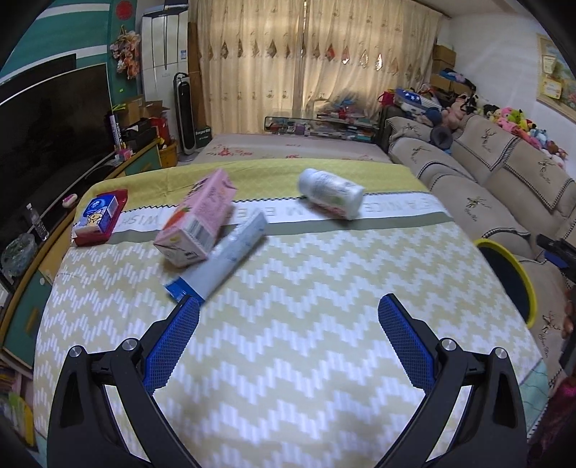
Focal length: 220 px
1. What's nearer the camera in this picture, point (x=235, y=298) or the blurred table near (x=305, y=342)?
Closer: the blurred table near (x=305, y=342)
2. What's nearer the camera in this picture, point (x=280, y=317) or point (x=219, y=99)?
Closer: point (x=280, y=317)
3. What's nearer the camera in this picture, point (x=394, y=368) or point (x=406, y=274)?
Closer: point (x=394, y=368)
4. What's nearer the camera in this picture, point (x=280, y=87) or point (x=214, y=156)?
Closer: point (x=214, y=156)
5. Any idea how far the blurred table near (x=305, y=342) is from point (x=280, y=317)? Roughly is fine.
Around 30 mm, point to point.
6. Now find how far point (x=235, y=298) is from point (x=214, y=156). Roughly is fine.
1787 mm
